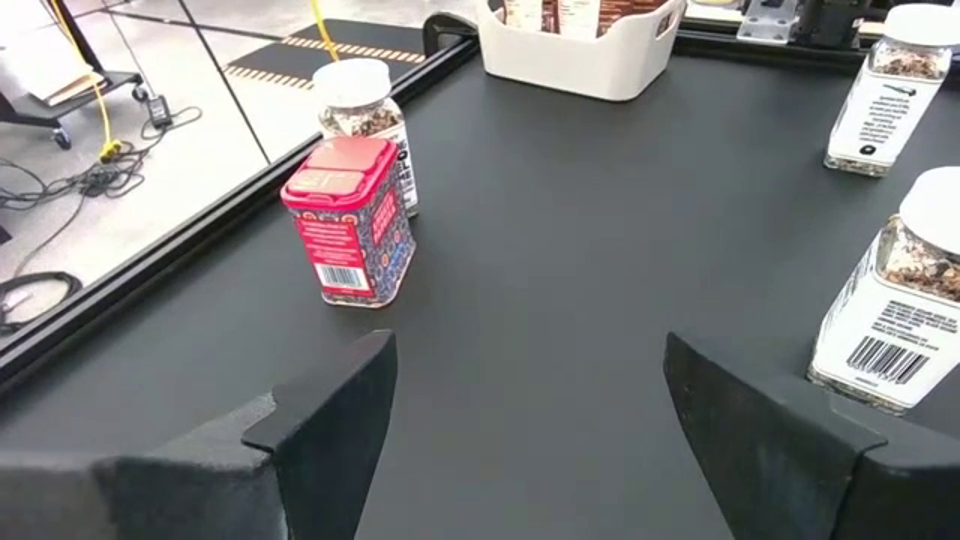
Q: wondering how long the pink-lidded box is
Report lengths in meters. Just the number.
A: 0.099
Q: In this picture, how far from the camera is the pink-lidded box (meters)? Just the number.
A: 0.243
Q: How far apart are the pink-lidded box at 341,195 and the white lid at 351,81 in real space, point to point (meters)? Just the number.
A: 0.093
